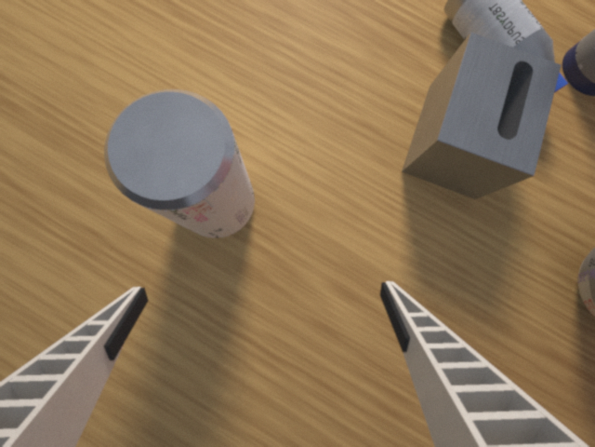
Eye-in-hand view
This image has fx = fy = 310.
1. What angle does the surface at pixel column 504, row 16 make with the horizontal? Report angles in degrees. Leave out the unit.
29
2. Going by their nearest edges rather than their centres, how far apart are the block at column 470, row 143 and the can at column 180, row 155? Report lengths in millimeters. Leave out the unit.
138
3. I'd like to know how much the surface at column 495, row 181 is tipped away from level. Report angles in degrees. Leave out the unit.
90
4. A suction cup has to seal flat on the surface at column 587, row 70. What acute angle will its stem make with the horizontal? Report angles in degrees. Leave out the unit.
1
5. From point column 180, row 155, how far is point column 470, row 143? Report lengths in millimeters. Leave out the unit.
196
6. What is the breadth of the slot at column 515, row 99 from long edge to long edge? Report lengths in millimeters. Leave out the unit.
15
